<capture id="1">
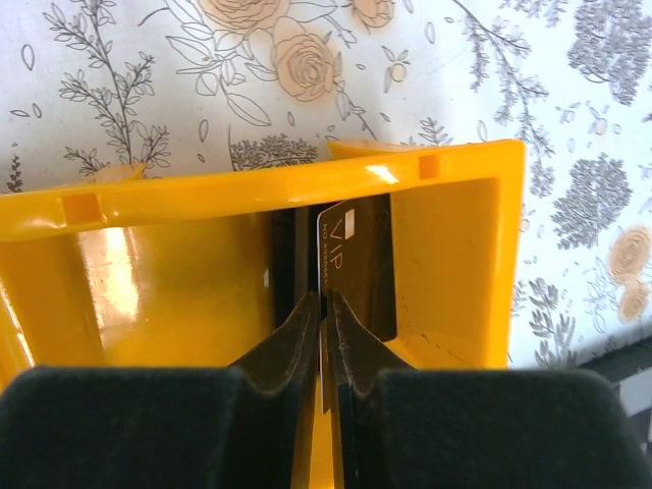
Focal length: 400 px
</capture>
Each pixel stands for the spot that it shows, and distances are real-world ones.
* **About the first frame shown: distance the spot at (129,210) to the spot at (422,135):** 5.8 inches
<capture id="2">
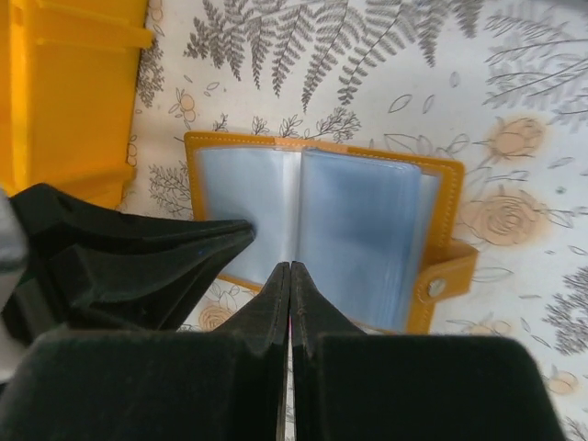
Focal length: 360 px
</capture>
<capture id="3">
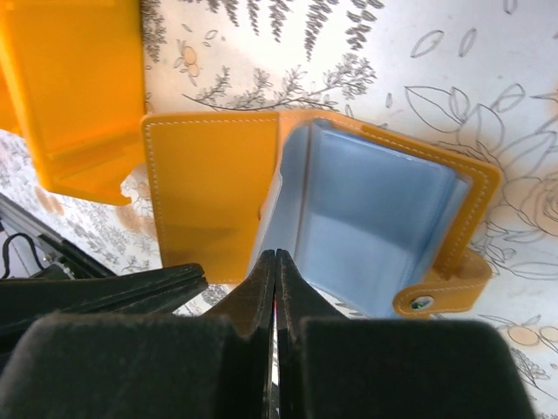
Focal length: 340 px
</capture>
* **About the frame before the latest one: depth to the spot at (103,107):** 8.4 inches
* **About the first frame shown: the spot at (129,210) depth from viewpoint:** 3.6 inches
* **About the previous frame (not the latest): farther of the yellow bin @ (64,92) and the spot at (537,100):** The yellow bin @ (64,92)
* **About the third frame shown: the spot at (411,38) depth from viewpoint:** 5.0 inches
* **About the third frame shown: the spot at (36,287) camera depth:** 4.7 inches
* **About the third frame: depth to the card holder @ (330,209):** 6.7 inches
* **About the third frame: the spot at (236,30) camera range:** 6.6 inches
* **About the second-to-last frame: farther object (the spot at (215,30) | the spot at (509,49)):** The spot at (215,30)
